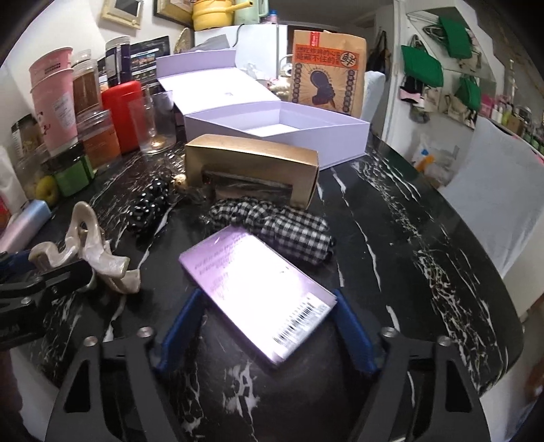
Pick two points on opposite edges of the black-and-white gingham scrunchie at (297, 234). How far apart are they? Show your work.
Real size ≈ 9.1 cm
Edge pixels: (212, 206), (332, 246)
Apparent size = √((332 − 212)² + (246 − 206)²) = 126 px
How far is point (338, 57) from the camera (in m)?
0.294
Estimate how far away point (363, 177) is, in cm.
25.0
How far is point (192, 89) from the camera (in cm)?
34.7
